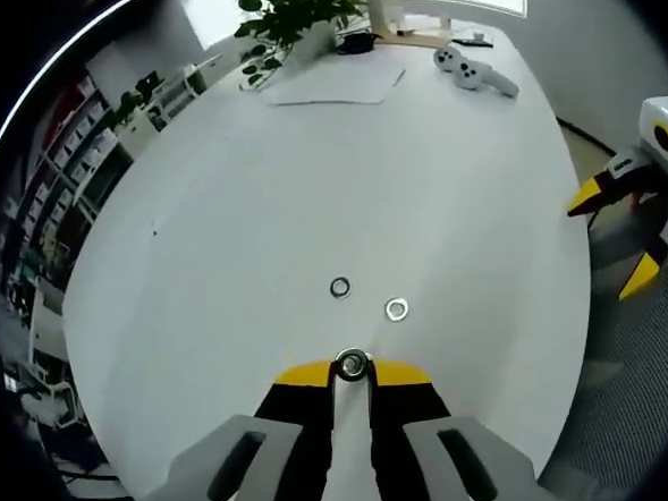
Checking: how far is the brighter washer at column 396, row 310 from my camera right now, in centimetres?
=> Depth: 18.7 centimetres.
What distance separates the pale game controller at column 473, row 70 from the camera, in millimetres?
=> The camera is 291 millimetres from the pale game controller at column 473, row 70.
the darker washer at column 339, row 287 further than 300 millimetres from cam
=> No
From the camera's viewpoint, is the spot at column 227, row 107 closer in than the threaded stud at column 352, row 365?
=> No
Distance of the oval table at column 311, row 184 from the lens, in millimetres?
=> The depth is 278 millimetres.
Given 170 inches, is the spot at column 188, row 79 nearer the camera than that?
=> Yes
